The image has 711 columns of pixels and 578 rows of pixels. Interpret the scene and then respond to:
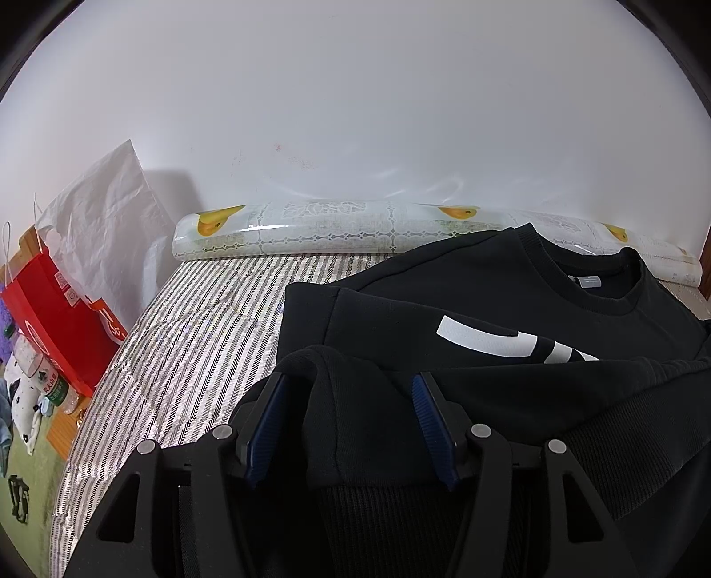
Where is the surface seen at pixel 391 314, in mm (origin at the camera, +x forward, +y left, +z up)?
(147, -22, -5)

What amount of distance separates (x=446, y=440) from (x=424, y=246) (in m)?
0.184

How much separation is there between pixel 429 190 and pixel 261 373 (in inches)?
9.85

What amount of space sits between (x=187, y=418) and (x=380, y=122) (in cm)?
31.0

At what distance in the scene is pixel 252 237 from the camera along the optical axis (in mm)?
244

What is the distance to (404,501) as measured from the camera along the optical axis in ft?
0.245

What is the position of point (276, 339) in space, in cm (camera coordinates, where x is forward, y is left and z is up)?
(18.7, 5.3, -2.4)

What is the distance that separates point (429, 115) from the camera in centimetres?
22.4

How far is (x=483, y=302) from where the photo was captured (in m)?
0.178

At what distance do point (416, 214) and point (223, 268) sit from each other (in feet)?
0.642

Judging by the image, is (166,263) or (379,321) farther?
(166,263)

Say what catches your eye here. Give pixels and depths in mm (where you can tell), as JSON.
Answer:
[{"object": "patterned roll", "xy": [310, 226], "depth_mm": 238}, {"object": "black sweatshirt", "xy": [510, 284], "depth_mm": 186}, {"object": "red bag", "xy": [58, 320]}, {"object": "striped bed", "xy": [200, 337], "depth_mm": 190}]

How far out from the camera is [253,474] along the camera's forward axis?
0.061 m

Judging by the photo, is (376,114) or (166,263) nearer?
(376,114)

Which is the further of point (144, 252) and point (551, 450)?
point (144, 252)

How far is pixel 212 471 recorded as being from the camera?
0.054 m

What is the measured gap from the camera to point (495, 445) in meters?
0.064

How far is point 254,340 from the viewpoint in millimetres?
187
